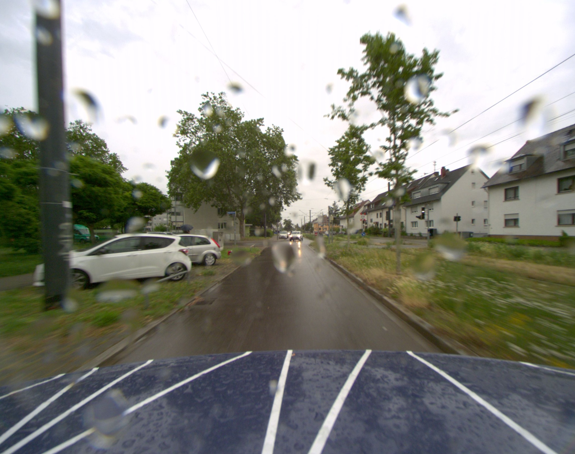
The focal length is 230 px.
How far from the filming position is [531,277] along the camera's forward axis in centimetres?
737

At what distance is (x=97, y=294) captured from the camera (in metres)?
6.26

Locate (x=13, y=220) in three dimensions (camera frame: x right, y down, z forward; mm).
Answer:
(-12191, -280, 10487)

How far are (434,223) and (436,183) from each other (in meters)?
6.43

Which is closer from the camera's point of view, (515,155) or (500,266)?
(500,266)

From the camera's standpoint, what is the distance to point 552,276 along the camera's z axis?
7.49 m

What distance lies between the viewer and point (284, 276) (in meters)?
8.61

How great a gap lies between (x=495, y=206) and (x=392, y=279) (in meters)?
28.8

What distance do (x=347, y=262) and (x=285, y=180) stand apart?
23.7 meters

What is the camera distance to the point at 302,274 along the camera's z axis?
8.82 meters

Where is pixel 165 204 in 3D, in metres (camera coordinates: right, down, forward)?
(-8.67, -1.56, 16.67)

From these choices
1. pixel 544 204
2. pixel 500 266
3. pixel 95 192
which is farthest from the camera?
pixel 544 204

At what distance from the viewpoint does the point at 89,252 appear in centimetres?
631

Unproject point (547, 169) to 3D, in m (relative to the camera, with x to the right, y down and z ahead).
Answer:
(23.10, -5.06, 20.63)

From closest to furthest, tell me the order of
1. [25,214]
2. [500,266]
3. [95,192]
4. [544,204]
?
[500,266] < [95,192] < [25,214] < [544,204]

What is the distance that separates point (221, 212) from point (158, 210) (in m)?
23.2

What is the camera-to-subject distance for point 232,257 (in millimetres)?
13439

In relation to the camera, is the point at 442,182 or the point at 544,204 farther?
the point at 442,182

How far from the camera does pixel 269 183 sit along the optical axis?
103ft

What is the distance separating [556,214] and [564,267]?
1664cm

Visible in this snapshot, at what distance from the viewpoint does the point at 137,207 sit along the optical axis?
51.2 feet

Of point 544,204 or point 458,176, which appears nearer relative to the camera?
point 544,204

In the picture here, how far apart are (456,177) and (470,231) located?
845cm
